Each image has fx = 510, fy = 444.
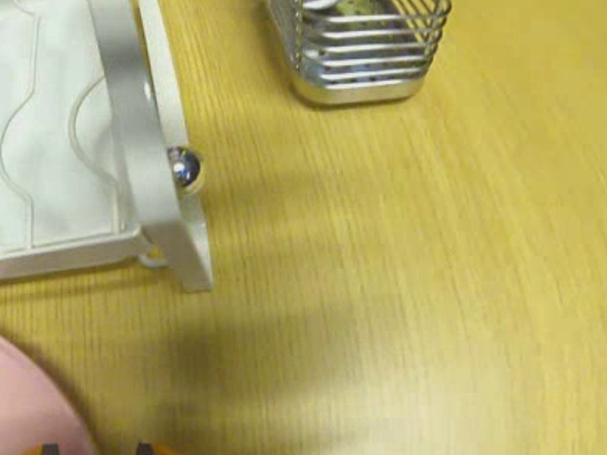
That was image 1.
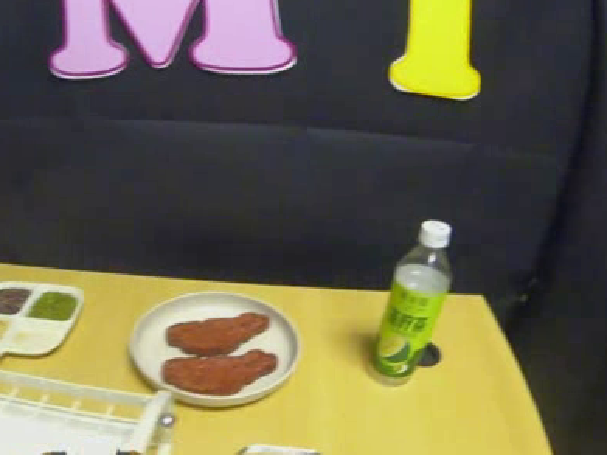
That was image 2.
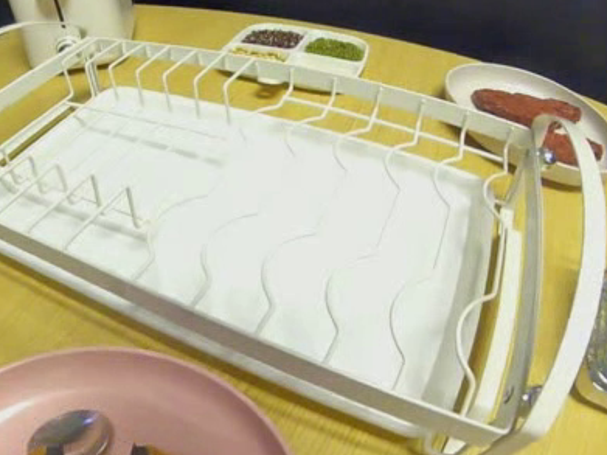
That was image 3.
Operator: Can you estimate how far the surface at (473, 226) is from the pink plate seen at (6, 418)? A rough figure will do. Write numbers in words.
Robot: thirty-three centimetres
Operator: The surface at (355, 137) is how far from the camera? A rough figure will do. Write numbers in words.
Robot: forty-three centimetres
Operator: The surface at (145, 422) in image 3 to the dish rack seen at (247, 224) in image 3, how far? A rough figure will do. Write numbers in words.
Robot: seventeen centimetres
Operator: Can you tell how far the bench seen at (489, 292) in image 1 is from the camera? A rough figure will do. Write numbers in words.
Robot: twenty-two centimetres
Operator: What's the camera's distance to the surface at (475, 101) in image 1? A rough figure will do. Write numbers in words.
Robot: twenty-seven centimetres
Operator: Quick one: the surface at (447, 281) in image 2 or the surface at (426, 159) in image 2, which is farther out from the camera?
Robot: the surface at (426, 159) in image 2
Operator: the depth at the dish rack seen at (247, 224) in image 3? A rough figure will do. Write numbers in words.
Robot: thirty-five centimetres
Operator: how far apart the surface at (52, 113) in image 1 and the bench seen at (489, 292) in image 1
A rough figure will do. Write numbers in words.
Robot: twenty-five centimetres
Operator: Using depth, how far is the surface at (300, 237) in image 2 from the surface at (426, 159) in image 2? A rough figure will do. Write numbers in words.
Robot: twenty-five centimetres
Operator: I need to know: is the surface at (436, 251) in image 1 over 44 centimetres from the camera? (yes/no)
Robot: no
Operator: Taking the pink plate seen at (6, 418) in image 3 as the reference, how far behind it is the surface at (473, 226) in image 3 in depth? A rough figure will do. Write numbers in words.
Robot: eighteen centimetres
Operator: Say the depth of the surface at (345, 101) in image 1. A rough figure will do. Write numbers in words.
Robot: twenty-five centimetres
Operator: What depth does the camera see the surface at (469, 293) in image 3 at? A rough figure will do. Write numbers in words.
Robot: thirty-two centimetres
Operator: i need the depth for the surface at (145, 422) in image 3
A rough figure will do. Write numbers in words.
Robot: twenty-one centimetres
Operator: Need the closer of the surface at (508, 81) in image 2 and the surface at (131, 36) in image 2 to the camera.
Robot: the surface at (131, 36) in image 2
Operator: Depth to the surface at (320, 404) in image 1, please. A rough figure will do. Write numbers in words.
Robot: twenty centimetres
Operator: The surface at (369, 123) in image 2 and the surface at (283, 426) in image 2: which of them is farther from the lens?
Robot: the surface at (369, 123) in image 2
